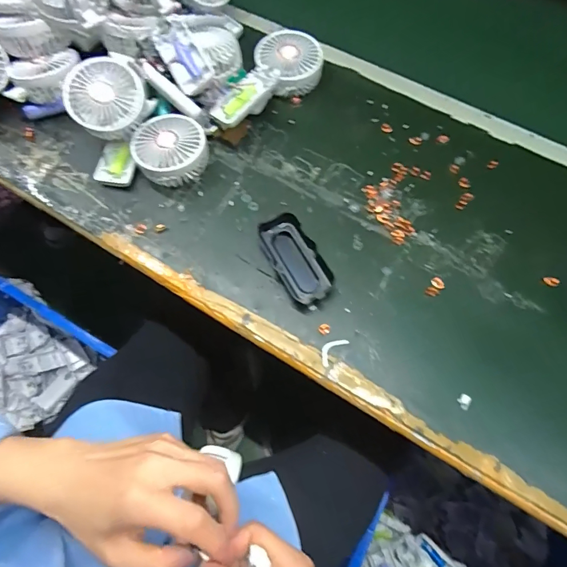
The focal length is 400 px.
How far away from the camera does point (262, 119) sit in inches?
21.46

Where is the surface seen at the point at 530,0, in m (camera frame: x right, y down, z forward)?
(0.395, -0.452, 0.645)

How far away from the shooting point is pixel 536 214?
1.572 feet

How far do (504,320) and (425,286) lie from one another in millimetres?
90

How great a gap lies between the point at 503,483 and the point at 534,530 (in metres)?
0.633

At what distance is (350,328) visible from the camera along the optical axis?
1.446ft

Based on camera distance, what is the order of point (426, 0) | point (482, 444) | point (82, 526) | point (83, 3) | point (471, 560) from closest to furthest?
point (82, 526)
point (482, 444)
point (83, 3)
point (426, 0)
point (471, 560)

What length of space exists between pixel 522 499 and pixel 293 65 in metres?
0.555

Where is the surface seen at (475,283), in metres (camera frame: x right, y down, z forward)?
(0.216, 0.000, 0.453)

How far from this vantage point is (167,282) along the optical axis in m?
0.461

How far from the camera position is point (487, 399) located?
0.412m

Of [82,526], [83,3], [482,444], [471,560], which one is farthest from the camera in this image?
[471,560]

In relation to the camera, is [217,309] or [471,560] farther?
[471,560]

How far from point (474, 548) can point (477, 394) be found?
23.44 inches

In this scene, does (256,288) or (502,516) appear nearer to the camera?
(256,288)

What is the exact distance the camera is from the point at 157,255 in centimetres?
48.1

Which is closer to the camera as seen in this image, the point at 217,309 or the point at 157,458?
the point at 157,458

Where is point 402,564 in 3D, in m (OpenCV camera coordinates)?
(0.211, 0.500, 0.717)

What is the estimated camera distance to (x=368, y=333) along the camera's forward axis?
1.442 ft

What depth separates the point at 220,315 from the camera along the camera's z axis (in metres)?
0.453

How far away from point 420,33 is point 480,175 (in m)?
0.349

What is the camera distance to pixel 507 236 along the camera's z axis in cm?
47.2

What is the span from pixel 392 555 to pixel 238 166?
0.710 meters
